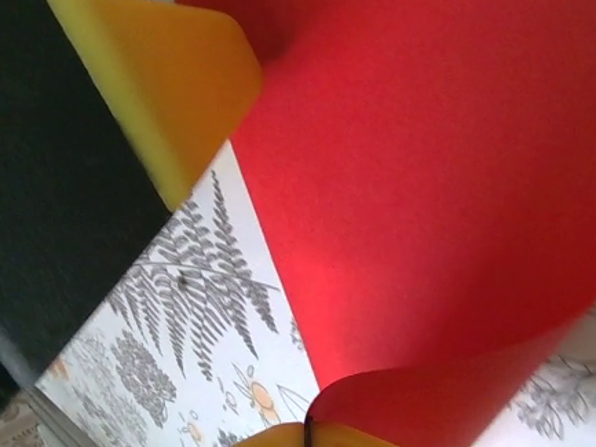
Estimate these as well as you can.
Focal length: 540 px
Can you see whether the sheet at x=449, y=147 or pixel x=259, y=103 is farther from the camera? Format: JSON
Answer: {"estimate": "pixel x=259, y=103"}
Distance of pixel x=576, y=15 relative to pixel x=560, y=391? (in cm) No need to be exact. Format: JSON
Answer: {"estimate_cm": 6}
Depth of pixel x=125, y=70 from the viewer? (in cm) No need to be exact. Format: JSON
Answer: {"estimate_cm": 8}
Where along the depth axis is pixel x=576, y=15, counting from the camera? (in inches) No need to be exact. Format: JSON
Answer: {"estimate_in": 3}
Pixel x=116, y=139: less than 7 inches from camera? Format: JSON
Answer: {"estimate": true}
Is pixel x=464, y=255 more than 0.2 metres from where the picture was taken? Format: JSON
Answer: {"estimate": false}
